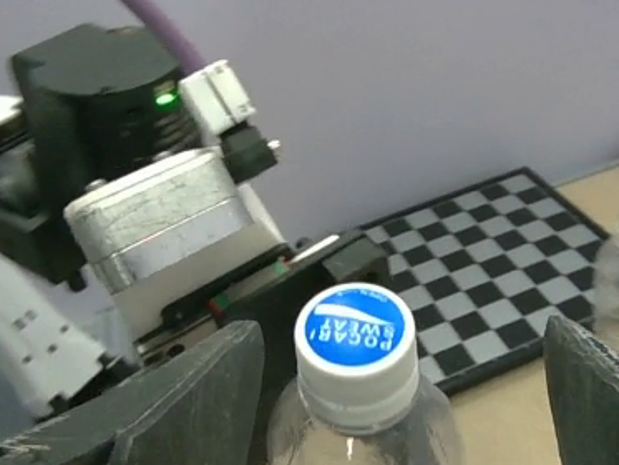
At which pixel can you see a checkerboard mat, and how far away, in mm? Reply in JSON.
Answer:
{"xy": [502, 261], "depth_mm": 737}

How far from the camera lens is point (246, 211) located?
0.602 feet

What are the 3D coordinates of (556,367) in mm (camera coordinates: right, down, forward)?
(51, 28, 128)

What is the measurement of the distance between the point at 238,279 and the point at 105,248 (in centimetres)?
6.6

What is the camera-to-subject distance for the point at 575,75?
2.806 ft

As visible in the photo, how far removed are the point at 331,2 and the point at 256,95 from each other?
13.3 cm

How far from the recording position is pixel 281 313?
23.0cm

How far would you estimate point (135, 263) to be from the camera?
0.171 m

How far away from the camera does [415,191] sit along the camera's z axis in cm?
88.4

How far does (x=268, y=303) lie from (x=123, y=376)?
35.4cm

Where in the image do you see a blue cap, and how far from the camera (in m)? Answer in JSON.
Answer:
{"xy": [355, 337], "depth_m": 0.149}

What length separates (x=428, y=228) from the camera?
827 mm

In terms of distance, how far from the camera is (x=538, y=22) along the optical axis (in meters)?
0.803

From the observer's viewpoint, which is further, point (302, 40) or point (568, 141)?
point (568, 141)

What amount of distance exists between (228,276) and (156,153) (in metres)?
0.056

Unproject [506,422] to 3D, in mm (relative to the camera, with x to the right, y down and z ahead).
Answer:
(182, 176, 581)

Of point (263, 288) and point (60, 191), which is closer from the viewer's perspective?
point (263, 288)

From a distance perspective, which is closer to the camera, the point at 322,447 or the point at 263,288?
the point at 322,447

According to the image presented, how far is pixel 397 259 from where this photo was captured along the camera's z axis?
31.07 inches
